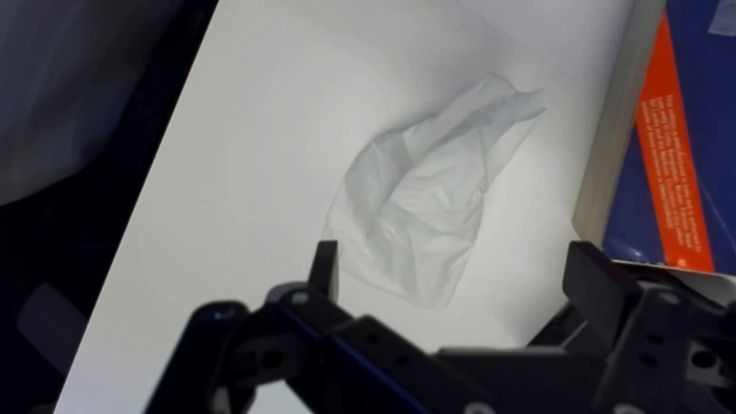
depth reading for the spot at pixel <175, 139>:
349 millimeters
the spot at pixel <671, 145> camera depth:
237 millimeters
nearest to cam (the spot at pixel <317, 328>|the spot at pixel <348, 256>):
The spot at pixel <317, 328>
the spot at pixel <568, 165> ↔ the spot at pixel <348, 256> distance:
182 millimeters
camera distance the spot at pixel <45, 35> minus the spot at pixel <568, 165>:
129 millimeters
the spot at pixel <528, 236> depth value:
318 millimeters
